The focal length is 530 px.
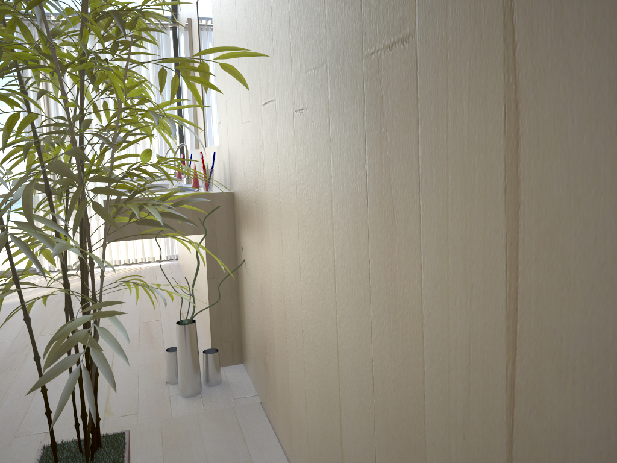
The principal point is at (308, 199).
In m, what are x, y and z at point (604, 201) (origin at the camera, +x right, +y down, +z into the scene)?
(0.25, 0.00, 0.45)

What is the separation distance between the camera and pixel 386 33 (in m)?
0.81

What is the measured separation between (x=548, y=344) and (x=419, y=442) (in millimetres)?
358

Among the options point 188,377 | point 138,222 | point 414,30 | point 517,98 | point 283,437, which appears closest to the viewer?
point 517,98

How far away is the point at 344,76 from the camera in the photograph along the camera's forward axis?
986 millimetres

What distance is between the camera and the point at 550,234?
51cm

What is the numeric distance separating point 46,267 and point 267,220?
11.2 ft

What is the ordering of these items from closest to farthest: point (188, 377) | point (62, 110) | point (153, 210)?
1. point (153, 210)
2. point (188, 377)
3. point (62, 110)

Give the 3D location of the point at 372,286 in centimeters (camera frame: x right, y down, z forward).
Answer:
(11, 15, 93)

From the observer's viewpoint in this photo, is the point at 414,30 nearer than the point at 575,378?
No

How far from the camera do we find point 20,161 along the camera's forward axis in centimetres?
134

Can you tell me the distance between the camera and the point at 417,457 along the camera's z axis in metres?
0.80

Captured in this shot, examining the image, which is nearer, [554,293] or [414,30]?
[554,293]

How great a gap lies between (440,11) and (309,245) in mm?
717

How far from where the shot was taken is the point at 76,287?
394cm

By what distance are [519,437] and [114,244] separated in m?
4.43

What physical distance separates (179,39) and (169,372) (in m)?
3.18

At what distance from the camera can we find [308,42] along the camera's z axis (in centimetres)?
118

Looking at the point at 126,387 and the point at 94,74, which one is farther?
the point at 126,387

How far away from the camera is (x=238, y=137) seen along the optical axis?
211 centimetres

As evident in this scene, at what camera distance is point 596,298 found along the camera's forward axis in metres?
0.46

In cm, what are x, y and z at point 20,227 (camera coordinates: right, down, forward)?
(-50, 5, 92)

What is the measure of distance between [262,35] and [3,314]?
274 cm
